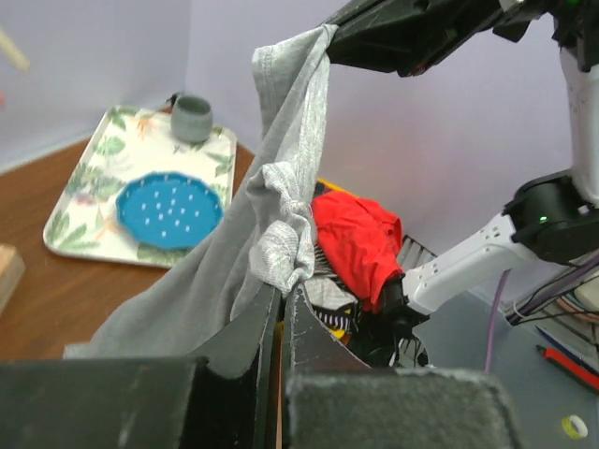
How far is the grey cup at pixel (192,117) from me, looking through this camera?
Depth: 81.9 centimeters.
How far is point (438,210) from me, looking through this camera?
Depth: 83.2 centimeters.
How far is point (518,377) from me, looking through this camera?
Depth: 73.3 centimeters.
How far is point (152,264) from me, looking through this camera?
Depth: 63.7 centimeters.
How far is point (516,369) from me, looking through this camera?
Depth: 74.6 centimeters.
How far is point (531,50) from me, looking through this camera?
Depth: 59.5 centimeters.
